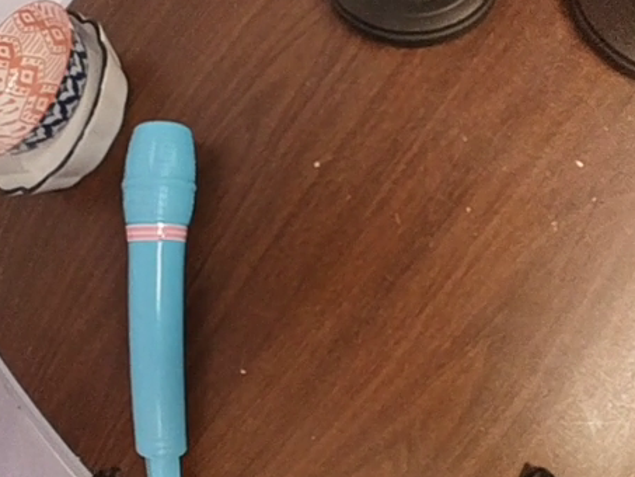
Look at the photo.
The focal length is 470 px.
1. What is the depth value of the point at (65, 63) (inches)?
Roughly 10.1 in.
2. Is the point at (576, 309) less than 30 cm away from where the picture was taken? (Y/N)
Y.
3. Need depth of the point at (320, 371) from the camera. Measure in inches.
Roughly 10.3 in.
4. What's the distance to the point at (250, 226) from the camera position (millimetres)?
Roughly 282 mm.
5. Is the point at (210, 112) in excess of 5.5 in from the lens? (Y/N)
Y.
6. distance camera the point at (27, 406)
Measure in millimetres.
Roughly 323 mm.
